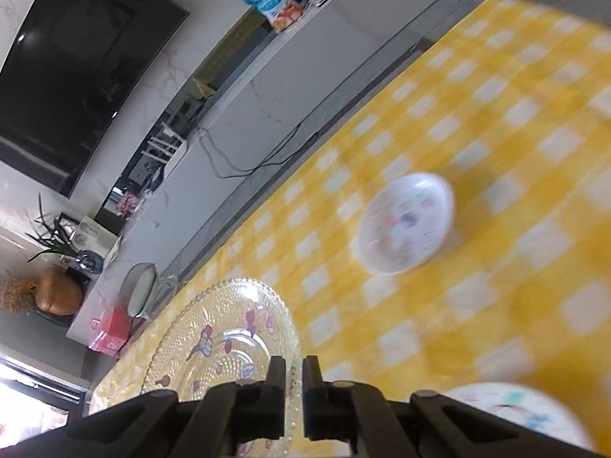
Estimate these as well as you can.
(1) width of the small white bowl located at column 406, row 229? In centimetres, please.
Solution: 9.8 centimetres
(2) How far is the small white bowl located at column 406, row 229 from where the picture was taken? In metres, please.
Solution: 0.314 metres
